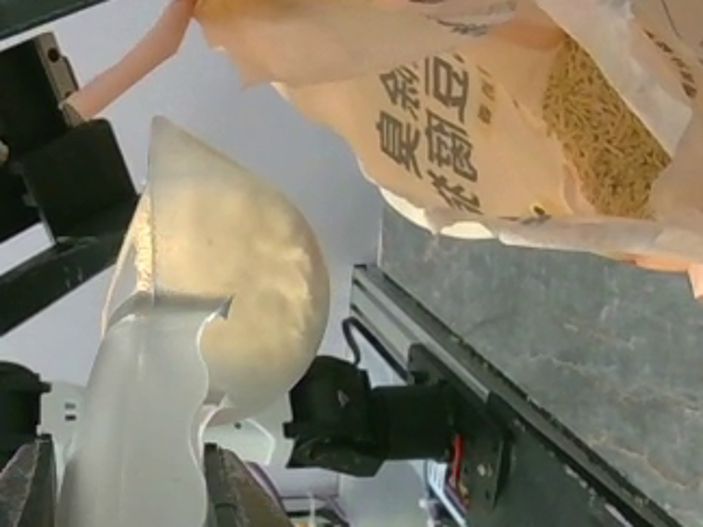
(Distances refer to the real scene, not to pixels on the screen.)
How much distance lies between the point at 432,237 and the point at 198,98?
30.1 cm

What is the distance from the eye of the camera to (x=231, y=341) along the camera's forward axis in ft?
0.601

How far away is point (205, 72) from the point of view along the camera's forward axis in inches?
38.55

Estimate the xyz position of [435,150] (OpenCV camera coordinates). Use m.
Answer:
(0.029, -0.041, 0.371)

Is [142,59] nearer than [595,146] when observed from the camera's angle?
Yes

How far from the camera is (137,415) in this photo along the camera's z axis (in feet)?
0.480

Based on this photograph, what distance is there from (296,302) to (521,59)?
0.888ft

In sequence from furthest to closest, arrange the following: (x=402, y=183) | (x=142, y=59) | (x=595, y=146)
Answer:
(x=595, y=146), (x=402, y=183), (x=142, y=59)

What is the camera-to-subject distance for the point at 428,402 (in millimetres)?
779

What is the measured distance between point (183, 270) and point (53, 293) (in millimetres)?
213

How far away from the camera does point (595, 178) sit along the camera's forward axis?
450mm

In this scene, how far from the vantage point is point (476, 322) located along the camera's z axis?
770 mm

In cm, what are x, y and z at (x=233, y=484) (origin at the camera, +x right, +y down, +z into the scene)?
(-1.5, 2.9, 12.0)

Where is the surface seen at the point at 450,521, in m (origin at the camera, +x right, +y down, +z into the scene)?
(0.081, 0.219, 0.808)

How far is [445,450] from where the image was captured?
77.7cm

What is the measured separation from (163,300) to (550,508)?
52.5cm

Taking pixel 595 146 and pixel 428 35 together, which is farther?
pixel 595 146

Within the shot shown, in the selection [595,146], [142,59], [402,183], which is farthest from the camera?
[595,146]

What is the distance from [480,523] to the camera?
74.7 cm

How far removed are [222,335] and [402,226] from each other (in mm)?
757

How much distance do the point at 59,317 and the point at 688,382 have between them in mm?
679

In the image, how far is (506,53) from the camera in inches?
16.73
